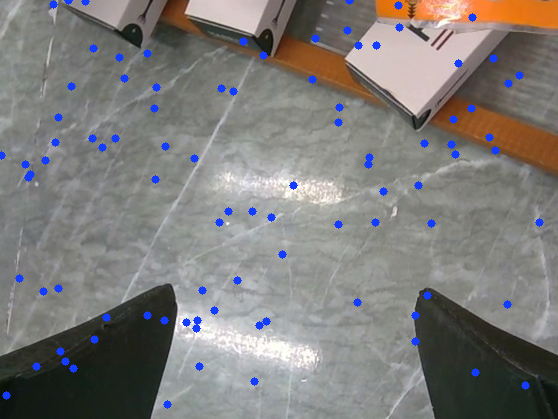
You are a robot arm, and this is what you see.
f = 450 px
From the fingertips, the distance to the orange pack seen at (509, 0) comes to 106 millimeters.
